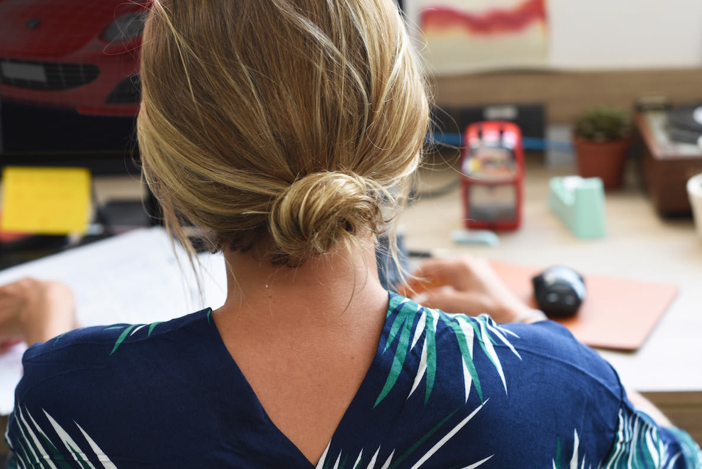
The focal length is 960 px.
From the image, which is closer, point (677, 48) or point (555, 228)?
point (555, 228)

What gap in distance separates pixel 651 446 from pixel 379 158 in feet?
1.26

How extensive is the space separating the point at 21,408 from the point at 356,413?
0.88 feet

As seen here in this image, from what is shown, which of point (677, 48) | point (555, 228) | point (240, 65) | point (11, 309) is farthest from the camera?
point (677, 48)

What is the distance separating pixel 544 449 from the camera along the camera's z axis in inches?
29.5

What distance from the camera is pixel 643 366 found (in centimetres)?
106

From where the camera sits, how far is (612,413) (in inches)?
32.2

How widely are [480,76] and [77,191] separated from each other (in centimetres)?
75

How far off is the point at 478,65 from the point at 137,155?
0.66 metres

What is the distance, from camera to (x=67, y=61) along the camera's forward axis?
1299 millimetres

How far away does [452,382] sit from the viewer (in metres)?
0.72

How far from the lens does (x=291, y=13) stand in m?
0.68

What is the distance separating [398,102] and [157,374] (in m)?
0.27

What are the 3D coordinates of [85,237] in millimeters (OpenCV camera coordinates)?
(-390, 5, 1393)

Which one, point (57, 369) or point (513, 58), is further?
point (513, 58)

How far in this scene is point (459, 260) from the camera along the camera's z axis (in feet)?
3.87

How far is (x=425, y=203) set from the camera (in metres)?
1.54

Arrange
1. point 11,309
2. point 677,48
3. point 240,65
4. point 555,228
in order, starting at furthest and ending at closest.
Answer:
point 677,48 > point 555,228 > point 11,309 > point 240,65

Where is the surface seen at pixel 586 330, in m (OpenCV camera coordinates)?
(0.27, 0.11, 1.13)

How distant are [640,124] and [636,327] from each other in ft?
1.86

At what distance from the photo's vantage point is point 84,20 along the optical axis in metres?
1.29

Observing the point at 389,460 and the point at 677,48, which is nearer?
the point at 389,460

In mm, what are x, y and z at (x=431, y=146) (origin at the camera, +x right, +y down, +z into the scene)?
(118, -130, 1426)
